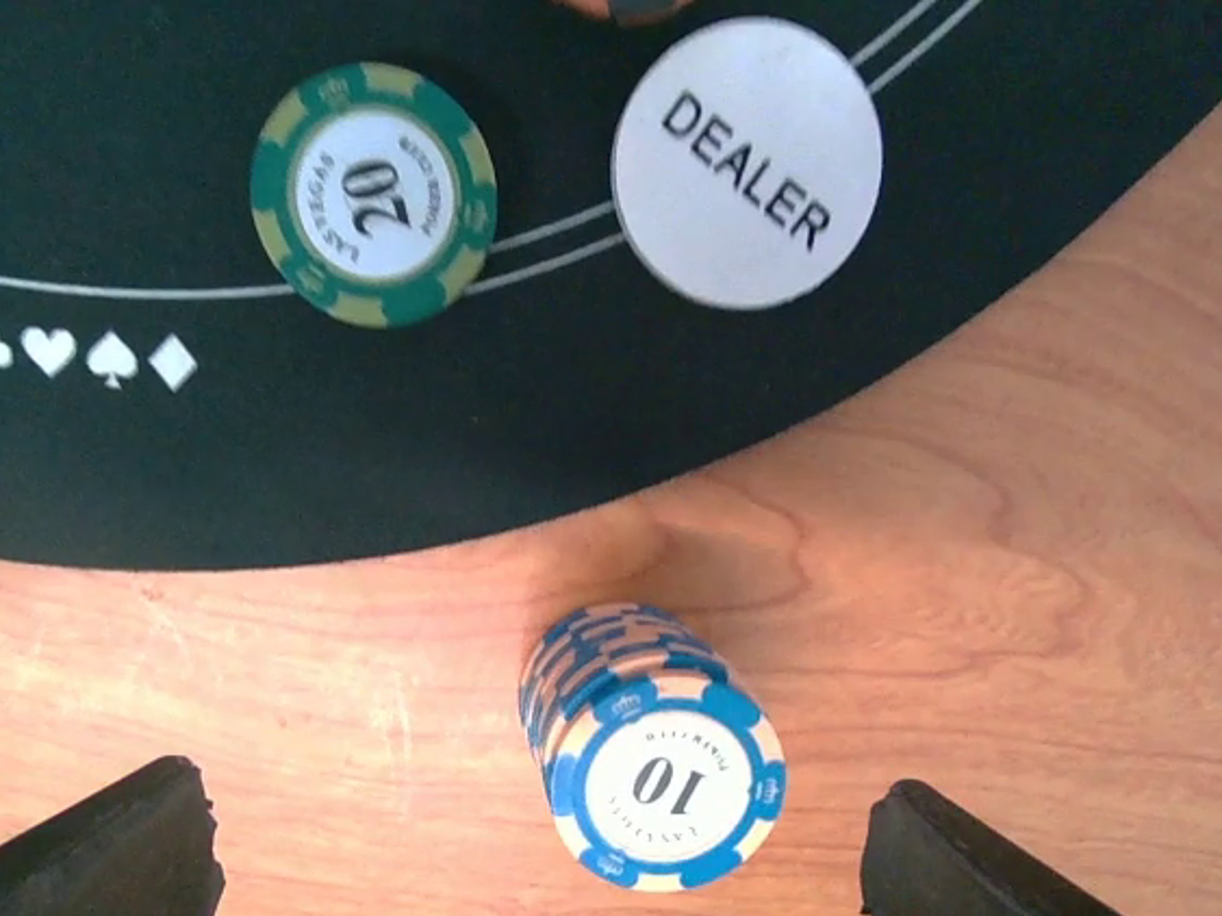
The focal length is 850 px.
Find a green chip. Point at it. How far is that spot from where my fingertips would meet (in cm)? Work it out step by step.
Where the fingertips would meet: at (548, 821), depth ~ 9.5 cm
Green chip: at (376, 196), depth ~ 13.9 cm
Ahead = object depth - fingertip depth = 13.9 - 9.5 = 4.4 cm
Right of the fingertips ~ -2.8 cm
Down from the fingertips ~ -8.7 cm
Total distance = sqrt(ahead**2 + right**2 + down**2) = sqrt(4.4**2 + (-2.8)**2 + (-8.7)**2) = 10.1 cm
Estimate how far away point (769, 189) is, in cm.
14.7
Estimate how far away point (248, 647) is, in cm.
16.8
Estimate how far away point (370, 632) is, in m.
0.17
